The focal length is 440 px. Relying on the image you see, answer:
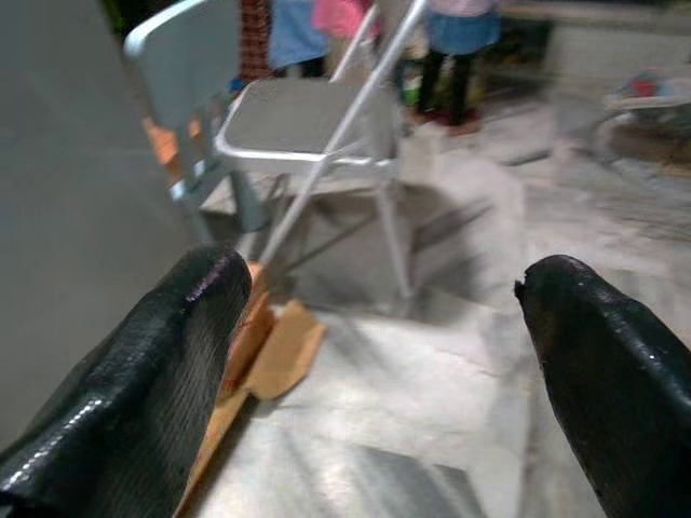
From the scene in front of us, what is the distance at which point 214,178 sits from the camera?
102.4 cm

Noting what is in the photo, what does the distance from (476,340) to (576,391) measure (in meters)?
0.969

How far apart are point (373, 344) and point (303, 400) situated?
0.653 feet

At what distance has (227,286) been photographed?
89 mm

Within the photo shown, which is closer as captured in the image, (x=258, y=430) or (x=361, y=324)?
(x=258, y=430)

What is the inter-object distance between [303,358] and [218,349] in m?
0.898

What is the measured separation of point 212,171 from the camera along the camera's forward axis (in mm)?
1010

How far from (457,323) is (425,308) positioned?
82 mm

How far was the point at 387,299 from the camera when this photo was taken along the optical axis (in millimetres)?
1087

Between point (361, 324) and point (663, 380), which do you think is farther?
point (361, 324)

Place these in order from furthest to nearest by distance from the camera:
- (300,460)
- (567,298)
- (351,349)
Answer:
(351,349), (300,460), (567,298)

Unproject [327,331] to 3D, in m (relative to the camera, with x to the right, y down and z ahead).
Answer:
(-0.039, 0.181, 1.020)

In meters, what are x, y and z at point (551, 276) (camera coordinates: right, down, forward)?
(0.043, 0.005, 0.090)

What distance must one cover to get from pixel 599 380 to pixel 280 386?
2.874ft

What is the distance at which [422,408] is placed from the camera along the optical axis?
0.888 metres

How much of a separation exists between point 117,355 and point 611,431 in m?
0.078

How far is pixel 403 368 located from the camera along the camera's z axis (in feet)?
3.114

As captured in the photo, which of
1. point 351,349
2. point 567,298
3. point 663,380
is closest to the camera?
point 663,380

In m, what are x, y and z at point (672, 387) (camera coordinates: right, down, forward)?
(0.046, 0.019, 0.061)

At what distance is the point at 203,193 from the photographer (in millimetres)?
1001

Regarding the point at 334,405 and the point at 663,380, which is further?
the point at 334,405

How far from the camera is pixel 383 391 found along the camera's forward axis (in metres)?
0.914

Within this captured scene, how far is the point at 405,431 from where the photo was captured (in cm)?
85.6
